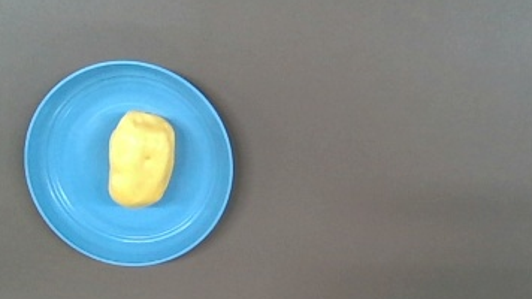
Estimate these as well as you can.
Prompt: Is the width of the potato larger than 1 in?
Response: yes

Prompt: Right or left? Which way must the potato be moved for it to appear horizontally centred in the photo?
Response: right

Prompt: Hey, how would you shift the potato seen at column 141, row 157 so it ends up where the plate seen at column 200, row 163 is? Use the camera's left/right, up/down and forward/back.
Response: right by 1.9 in, down by 0.1 in and forward by 1.9 in

